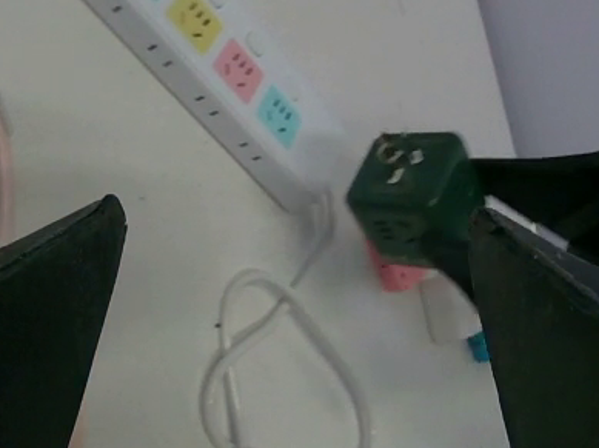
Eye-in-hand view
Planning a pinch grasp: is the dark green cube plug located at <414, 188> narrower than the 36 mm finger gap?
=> no
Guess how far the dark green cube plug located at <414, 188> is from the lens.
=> 309 mm
